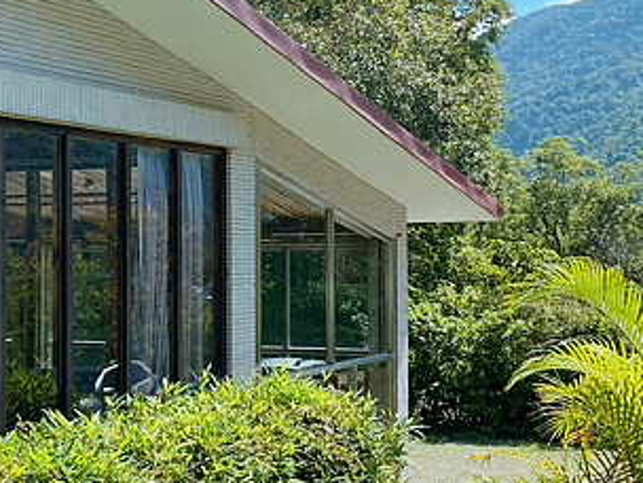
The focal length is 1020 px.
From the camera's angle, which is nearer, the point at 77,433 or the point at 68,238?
the point at 77,433

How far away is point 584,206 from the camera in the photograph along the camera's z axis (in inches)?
1247

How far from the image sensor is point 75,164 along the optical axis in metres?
7.29

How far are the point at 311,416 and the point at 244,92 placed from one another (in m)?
3.04

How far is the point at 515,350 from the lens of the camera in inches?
642

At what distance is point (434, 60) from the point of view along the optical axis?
21.8m

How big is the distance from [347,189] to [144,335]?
11.8 ft

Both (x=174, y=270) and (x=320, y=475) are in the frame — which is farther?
(x=174, y=270)

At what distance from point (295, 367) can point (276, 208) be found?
1591mm

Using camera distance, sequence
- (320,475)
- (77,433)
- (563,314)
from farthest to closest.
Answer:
1. (563,314)
2. (320,475)
3. (77,433)

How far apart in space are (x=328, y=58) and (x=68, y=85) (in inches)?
540

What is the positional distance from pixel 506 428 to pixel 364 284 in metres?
6.45

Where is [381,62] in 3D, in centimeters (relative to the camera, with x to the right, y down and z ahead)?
(119, -353, 2016)

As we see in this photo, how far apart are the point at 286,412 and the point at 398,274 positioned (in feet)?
18.0

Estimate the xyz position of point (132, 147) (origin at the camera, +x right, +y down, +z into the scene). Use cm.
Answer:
(-145, -72, 778)

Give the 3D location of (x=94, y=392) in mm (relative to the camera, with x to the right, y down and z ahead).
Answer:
(-1651, 1097, 7392)

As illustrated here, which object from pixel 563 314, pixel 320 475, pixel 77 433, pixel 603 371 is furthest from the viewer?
pixel 563 314

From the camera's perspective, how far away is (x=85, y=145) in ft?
24.2

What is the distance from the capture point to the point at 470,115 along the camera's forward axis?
20.8 m

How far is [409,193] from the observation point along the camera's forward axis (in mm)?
11444

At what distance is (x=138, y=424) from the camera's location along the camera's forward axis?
580cm

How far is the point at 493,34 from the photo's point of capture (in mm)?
33223

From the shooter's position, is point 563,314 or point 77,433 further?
point 563,314
